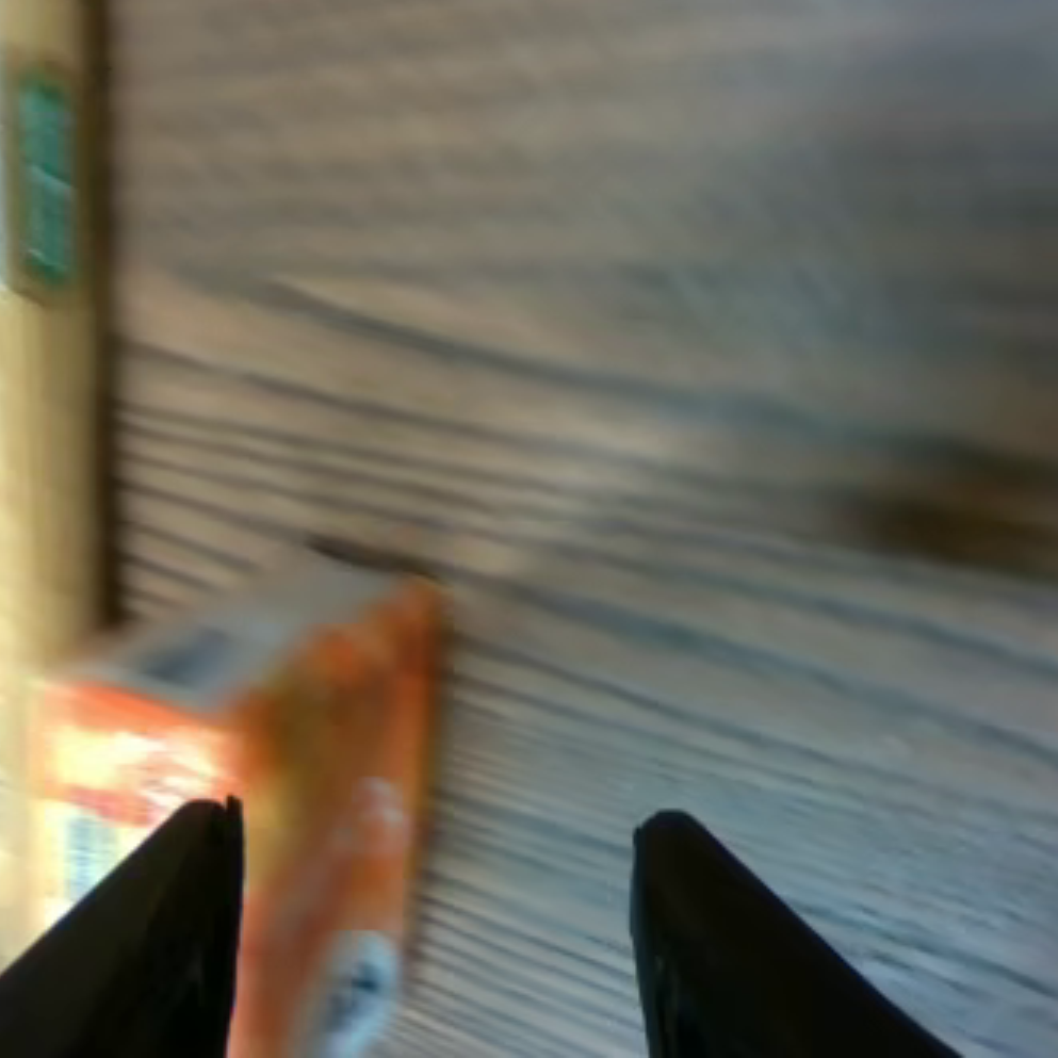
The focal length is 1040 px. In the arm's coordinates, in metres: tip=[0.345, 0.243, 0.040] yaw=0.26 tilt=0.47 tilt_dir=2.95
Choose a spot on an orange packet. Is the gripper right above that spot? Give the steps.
Orange packet: at (257, 701)
Spot straight below the gripper: (599, 661)
Gap right in the image ≈ -0.025 m
Gap up in the image ≈ 0.007 m (as if seen from straight overhead; perspective puts the point's pixel below the landing spot)
Image right, in the arm's axes = (cos(yaw), sin(yaw)) = (cos(0.26), sin(0.26)) = (0.966, 0.257)
Image up, in the arm's axes = (-sin(yaw), cos(yaw)) = (-0.257, 0.966)
Move = gap right · image right + gap up · image up = -0.025 · (0.966, 0.257) + 0.007 · (-0.257, 0.966) = (-0.026, 0.000) m
New position = tip + move = (0.345, 0.243) + (-0.026, 0.000) = (0.319, 0.243) m
Distance to move = √((-0.026)² + 0.000²) = 0.026 m
Lined up (within 0.02 m)? 0.026 ≥ 0.02, so no
